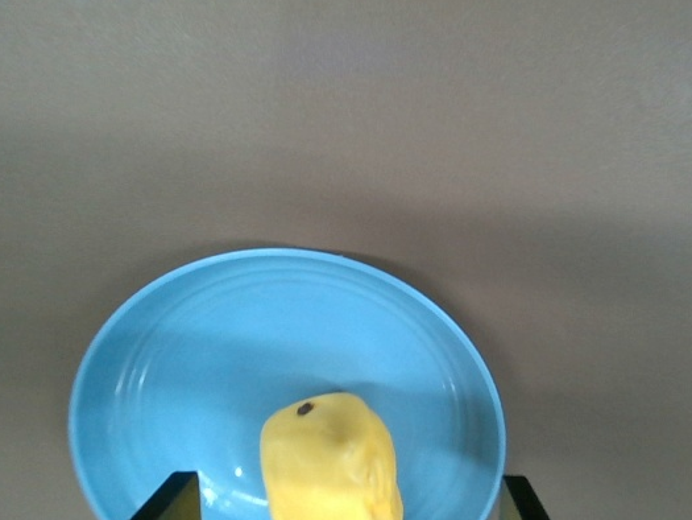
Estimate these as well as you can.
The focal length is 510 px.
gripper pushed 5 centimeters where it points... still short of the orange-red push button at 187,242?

no orange-red push button visible

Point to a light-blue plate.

135,363

